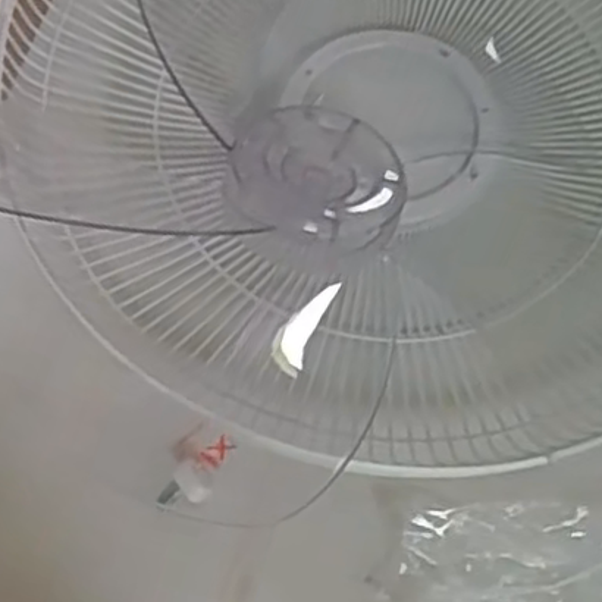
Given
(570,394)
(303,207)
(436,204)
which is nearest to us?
(303,207)

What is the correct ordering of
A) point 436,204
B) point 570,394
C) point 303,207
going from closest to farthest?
point 303,207, point 570,394, point 436,204

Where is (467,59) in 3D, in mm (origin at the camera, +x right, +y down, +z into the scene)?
(100, -146, 624)

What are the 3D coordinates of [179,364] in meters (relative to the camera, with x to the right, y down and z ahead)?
(-0.067, 0.035, 0.537)

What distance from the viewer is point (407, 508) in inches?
19.87

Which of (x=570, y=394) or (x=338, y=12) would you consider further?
(x=338, y=12)

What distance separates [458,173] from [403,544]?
22.0 cm

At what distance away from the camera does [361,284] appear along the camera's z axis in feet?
1.891

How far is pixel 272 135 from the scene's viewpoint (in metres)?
0.518

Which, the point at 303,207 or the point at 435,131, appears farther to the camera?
the point at 435,131

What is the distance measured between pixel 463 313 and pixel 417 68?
15.7cm

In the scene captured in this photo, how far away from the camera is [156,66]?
0.547m

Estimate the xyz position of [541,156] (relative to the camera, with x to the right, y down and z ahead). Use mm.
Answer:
(144, -86, 618)

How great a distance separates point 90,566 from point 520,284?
293 mm

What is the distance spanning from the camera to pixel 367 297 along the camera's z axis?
1.893 ft

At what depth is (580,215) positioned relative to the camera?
597 mm

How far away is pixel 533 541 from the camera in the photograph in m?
0.506

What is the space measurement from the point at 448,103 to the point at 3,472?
1.124ft

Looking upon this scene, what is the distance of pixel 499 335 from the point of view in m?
0.559

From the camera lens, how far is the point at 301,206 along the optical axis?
1.559 ft

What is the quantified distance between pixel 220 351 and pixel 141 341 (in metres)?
0.050

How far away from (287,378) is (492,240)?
0.150 m
